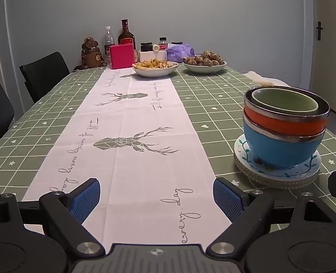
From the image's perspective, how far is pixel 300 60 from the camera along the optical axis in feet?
4.770

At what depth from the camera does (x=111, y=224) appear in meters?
0.257

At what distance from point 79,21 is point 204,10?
752 millimetres

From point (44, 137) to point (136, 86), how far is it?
0.399 meters

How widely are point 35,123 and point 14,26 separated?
3.434 ft

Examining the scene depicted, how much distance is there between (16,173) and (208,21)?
1.312 m

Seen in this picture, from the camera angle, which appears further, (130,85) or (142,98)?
(130,85)

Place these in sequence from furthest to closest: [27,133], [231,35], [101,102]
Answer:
[231,35]
[101,102]
[27,133]

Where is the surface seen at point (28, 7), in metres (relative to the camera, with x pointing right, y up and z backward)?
(-0.848, 0.791, -1.043)

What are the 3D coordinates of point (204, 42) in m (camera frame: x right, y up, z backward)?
(0.228, 0.577, -1.319)

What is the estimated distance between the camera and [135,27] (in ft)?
4.000

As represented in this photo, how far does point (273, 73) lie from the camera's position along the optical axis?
4.850 feet

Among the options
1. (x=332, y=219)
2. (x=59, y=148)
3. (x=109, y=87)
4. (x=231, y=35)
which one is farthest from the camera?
(x=231, y=35)

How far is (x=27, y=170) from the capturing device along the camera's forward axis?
13.87 inches

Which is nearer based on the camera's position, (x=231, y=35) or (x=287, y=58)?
(x=231, y=35)

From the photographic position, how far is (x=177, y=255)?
0.194ft

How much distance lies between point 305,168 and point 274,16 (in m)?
1.418

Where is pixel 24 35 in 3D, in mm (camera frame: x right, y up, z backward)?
(-892, 628, -1122)

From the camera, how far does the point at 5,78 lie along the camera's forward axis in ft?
4.000

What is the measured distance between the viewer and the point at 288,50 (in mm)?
1411

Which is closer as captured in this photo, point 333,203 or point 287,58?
point 333,203

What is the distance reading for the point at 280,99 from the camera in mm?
314

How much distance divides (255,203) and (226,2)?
4.773ft
